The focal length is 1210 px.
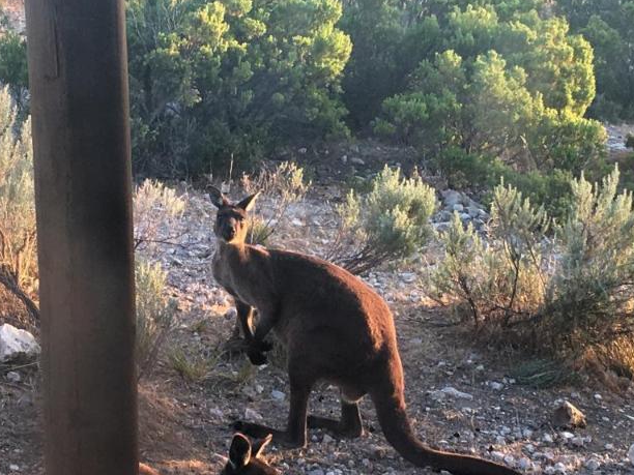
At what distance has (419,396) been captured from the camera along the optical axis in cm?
841

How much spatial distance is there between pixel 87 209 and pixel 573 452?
19.1ft

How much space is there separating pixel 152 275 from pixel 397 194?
317cm

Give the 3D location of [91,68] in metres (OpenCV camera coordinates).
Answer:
(-0.46, -0.35, 2.51)

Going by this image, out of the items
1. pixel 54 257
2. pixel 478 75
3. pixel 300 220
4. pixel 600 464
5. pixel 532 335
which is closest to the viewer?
pixel 54 257

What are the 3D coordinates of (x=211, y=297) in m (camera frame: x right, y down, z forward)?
(-0.82, 0.47, 9.46)

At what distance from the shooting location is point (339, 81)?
1510cm

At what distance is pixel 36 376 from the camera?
719cm

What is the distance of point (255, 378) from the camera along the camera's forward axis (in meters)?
8.25

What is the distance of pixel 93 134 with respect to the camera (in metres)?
2.53

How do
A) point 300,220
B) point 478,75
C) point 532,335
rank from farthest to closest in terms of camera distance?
point 478,75, point 300,220, point 532,335

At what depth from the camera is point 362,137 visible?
49.7 feet

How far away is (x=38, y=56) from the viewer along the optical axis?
2512 millimetres

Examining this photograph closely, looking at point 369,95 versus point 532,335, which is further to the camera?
point 369,95

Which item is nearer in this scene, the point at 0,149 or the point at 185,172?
the point at 0,149

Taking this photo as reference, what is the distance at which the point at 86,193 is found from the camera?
2533 millimetres

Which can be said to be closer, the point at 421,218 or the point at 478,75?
the point at 421,218

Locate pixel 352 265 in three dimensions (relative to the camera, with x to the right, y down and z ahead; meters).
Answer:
(0.30, 0.23, 10.11)

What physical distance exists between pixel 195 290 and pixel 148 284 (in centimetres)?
161

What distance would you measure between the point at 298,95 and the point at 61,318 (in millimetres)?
11640

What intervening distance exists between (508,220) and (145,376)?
357 centimetres

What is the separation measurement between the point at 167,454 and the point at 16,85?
7.16 meters

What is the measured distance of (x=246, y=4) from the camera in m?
14.2
